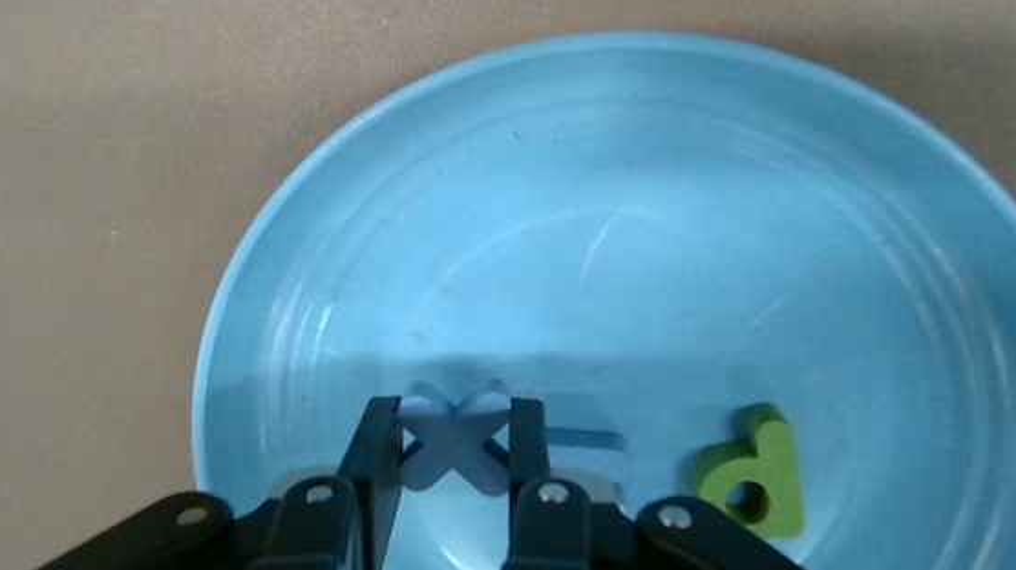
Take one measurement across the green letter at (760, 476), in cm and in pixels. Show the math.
Physical size ~ 2.4 cm
Opposite edges: (727, 443), (803, 519)
Apparent size = sqrt((803 - 727)**2 + (519 - 443)**2) = 107 px
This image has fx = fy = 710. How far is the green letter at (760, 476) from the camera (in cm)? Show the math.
Distance = focal length * physical size / apparent size = 710 * 2.4 / 107 = 15.9 cm
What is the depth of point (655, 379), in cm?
17.5
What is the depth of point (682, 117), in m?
0.16
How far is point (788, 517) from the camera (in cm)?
16.8
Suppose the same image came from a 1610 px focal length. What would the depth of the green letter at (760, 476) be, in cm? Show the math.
Distance = focal length * physical size / apparent size = 1610 * 2.4 / 107 = 36.1 cm
